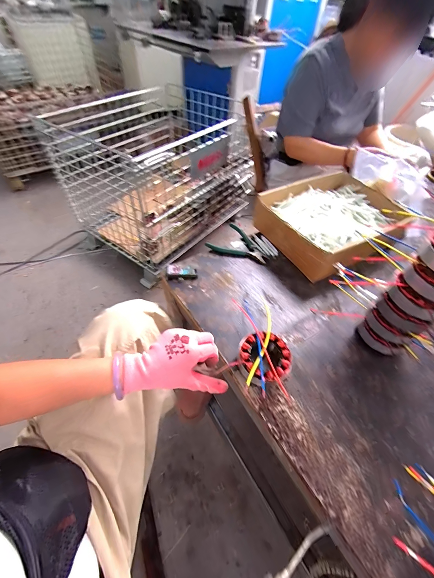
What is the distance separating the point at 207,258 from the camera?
0.601 metres

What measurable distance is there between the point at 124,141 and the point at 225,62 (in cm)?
64.0

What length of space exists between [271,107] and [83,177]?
2.959 feet

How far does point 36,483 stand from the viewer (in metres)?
0.324

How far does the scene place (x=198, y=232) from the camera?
1324 mm

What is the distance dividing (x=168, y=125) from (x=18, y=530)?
68.80 inches

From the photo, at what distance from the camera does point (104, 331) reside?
439 millimetres

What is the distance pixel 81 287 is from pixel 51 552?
1104mm

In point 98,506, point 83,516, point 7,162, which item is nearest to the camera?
point 83,516

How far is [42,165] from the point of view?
1690 mm

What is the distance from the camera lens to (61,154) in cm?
114.9

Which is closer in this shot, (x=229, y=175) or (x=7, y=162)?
(x=229, y=175)

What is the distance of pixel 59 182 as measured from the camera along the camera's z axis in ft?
4.126

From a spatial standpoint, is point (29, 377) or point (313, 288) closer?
point (29, 377)

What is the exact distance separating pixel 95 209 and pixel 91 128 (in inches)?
17.58

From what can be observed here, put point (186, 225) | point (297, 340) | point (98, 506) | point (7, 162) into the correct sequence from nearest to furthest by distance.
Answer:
point (98, 506) → point (297, 340) → point (186, 225) → point (7, 162)

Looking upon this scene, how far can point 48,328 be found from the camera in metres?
1.140

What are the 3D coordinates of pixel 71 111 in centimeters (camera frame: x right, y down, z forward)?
(-64.8, -79.2, 115.4)

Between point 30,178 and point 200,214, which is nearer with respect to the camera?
point 200,214

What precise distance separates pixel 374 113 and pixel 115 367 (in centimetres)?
121.8

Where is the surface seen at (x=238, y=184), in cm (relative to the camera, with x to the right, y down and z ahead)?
(11.6, -55.3, 137.4)

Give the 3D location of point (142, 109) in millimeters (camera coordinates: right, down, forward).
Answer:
(-388, -940, 1355)

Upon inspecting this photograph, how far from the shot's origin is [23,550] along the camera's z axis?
269 millimetres
